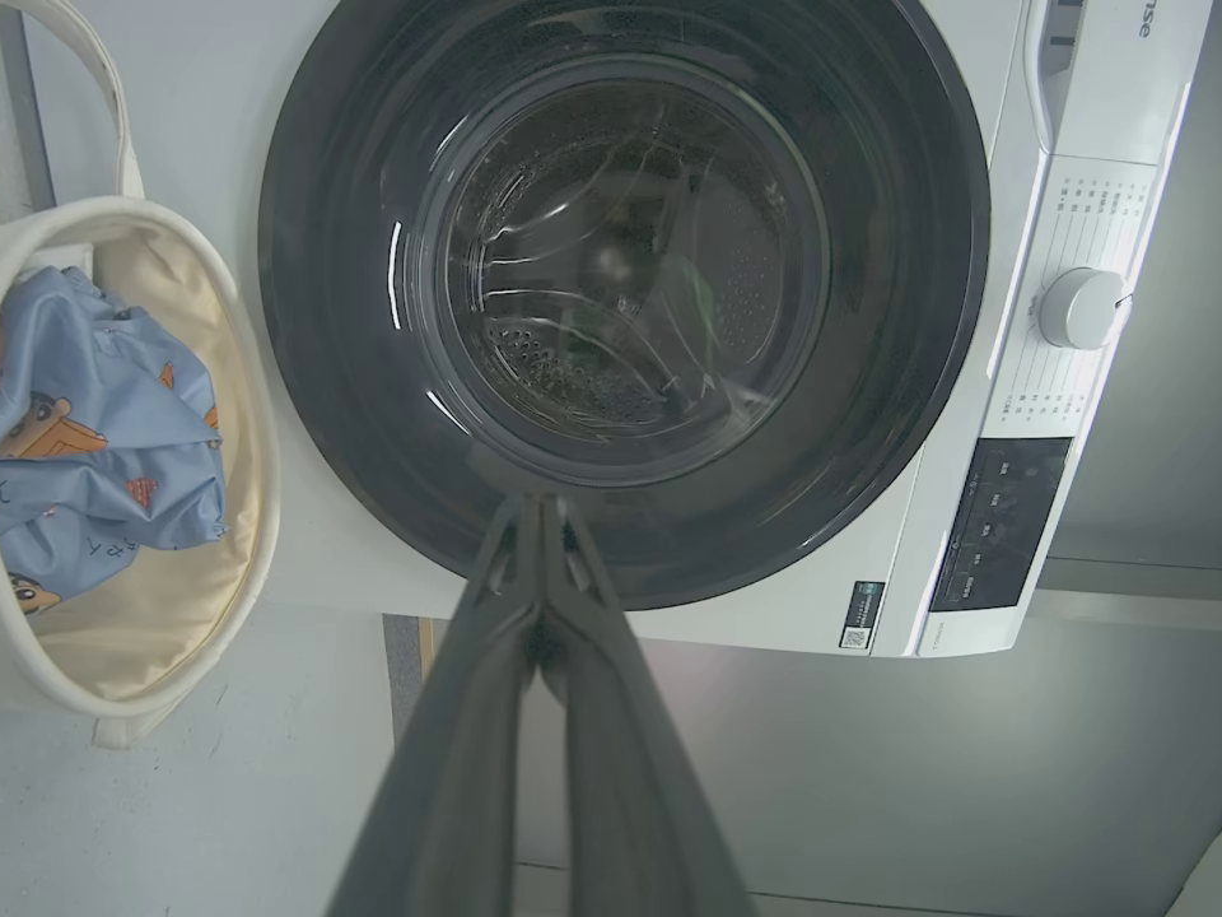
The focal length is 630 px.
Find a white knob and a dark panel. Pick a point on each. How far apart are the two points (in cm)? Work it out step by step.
White knob: at (1078, 308), depth ≈ 40.6 cm
Dark panel: at (999, 521), depth ≈ 49.0 cm
Gap in the image plane ≈ 15.3 cm
Depth gap = 49.0 - 40.6 = 8.4 cm
Distance = sqrt(gap in the image plane^2 + depth gap^2) = sqrt(15.3^2 + 8.4^2) = 17.5 cm
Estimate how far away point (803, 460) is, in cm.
44.3
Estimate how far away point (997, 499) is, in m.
0.482
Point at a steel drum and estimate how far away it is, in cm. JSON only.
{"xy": [561, 363], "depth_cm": 49.9}
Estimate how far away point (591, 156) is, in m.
0.452
